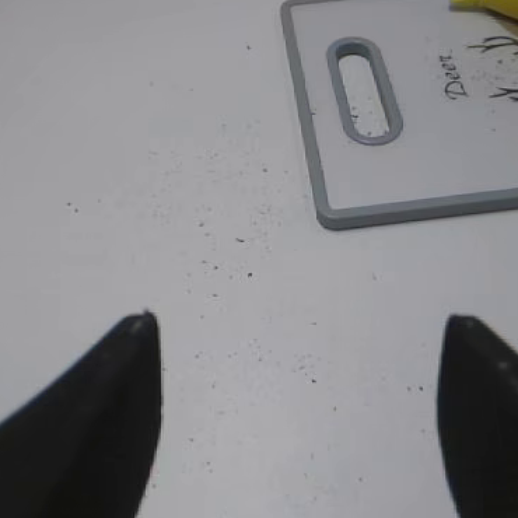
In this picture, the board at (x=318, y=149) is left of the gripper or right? right
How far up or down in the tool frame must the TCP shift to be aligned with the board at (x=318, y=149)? 6.4 cm down
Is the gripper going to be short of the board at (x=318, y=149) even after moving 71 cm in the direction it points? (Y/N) N
